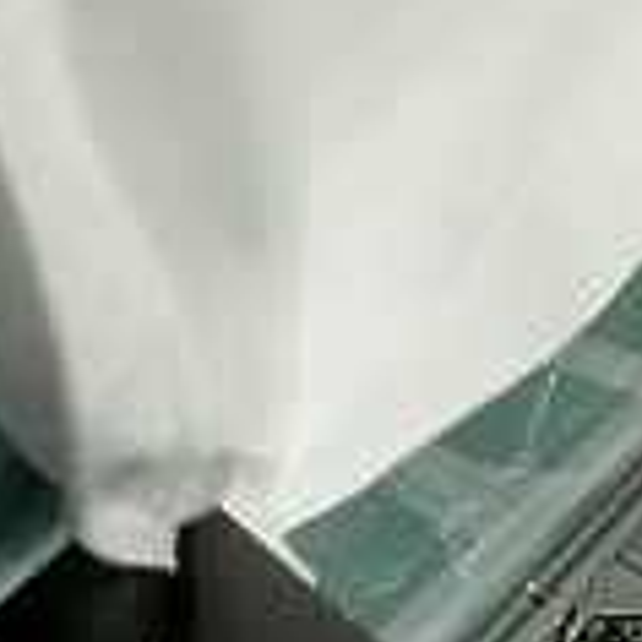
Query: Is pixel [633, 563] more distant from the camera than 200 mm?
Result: yep
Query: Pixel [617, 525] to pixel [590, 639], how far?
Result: 39 mm
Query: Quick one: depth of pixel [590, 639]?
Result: 428 mm
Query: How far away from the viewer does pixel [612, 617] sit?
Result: 430 mm
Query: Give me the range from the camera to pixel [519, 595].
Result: 399 mm
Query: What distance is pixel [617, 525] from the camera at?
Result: 441 mm
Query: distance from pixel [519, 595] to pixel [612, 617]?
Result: 47 mm
